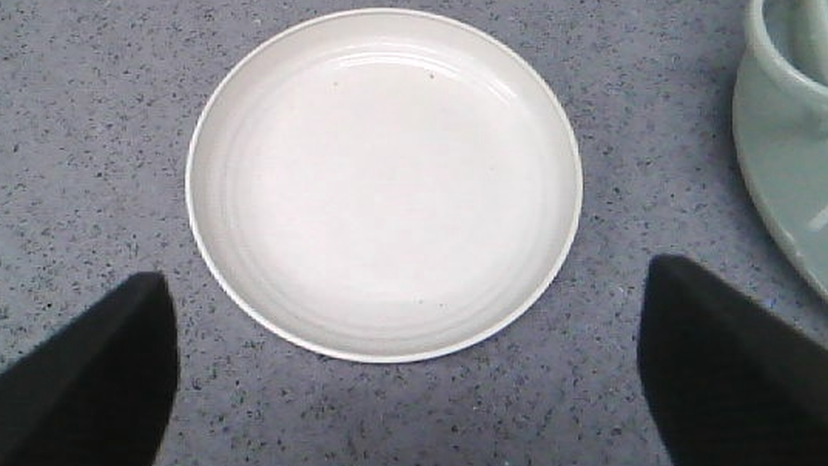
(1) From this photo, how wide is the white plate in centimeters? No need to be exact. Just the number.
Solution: 19
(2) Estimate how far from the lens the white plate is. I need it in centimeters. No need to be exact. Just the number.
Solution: 40
